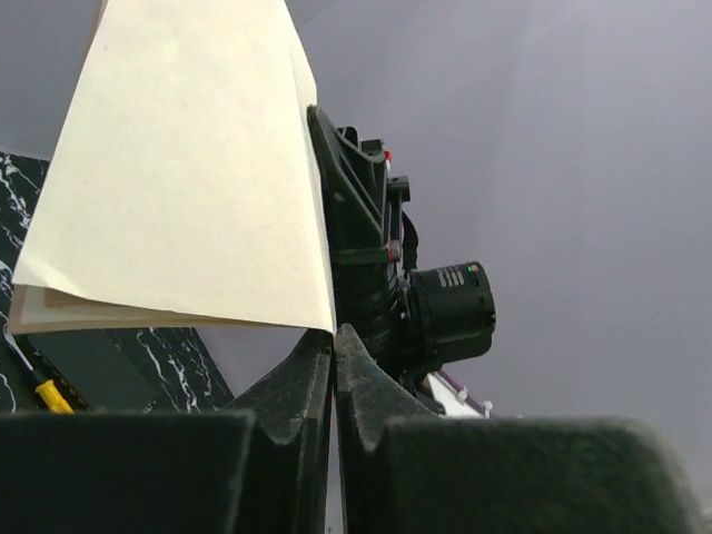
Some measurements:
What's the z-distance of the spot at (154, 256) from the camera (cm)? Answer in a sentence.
Looking through the camera, the spot at (154, 256) is about 12.3cm away.

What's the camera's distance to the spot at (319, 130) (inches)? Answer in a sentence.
The spot at (319, 130) appears at a camera distance of 8.7in.

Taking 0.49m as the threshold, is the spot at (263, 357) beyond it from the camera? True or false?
true

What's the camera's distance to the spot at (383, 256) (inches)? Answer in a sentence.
In camera coordinates, the spot at (383, 256) has a depth of 11.0in.

